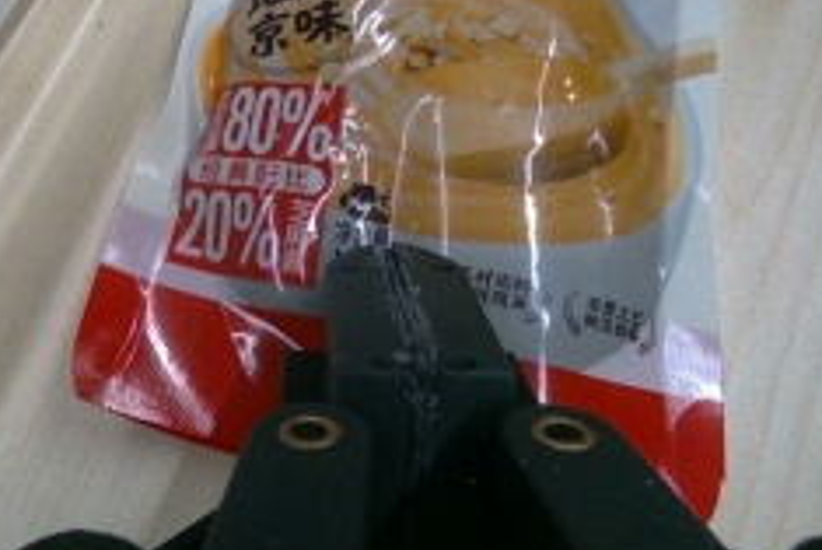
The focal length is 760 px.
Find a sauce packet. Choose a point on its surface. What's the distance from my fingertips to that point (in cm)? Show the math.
Where the fingertips would meet: at (386, 313), depth ≈ 11.4 cm
Sauce packet: at (442, 96), depth ≈ 11.0 cm
Ahead = object depth − fingertip depth = 11.0 − 11.4 = -0.4 cm
Right of the fingertips ≈ 0.8 cm
Down from the fingertips ≈ -3.2 cm
Straight-line distance = √(ahead² + right² + down²) = √((-0.4)² + 0.8² + (-3.2)²) = 3.3 cm
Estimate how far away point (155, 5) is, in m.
0.140
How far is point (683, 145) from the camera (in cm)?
12.5
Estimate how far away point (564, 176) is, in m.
0.110
